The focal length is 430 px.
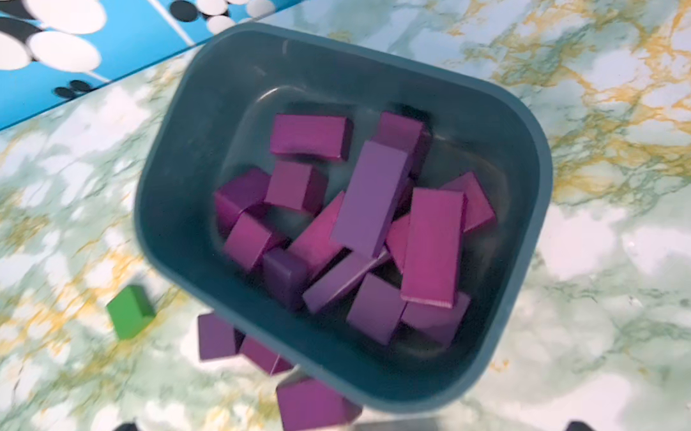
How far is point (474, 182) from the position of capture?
246 millimetres

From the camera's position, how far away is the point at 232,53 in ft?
0.958

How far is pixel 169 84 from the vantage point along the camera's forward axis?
37.9cm

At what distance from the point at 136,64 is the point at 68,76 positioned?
69 millimetres

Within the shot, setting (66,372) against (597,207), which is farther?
(66,372)

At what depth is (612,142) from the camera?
0.255 metres

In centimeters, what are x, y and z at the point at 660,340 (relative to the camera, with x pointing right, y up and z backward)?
(16.7, -6.2, -23.2)

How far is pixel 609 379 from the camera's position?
0.774 ft

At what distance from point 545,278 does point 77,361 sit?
1.196 ft

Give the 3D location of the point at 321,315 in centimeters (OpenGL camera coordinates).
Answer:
(-1.5, -6.1, -28.3)

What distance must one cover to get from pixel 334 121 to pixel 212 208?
11.6 centimetres

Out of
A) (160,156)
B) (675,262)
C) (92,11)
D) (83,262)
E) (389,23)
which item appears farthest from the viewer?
(83,262)

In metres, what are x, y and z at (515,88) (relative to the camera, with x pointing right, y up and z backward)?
(0.110, 0.077, -0.279)

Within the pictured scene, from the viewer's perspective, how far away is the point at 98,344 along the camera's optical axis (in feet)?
1.158

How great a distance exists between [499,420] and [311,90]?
23.5cm

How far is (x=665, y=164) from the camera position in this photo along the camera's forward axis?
0.245m

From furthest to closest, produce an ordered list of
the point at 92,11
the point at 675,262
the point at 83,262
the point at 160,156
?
the point at 83,262 > the point at 92,11 > the point at 160,156 > the point at 675,262

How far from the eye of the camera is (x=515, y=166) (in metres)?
0.242

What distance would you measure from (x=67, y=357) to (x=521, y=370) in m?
0.356

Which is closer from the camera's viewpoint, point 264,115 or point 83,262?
point 264,115

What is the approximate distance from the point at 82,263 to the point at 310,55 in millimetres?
271

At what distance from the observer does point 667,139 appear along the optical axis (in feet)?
0.809

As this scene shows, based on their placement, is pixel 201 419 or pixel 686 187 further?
pixel 201 419
